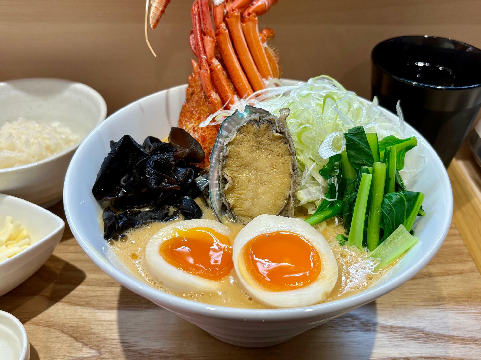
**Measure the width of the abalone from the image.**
Maybe 1.9 inches.

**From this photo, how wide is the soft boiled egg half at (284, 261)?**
Approximately 1.7 inches.

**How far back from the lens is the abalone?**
It's about 9.7 inches away.

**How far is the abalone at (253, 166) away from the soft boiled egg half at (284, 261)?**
roughly 2.5 inches

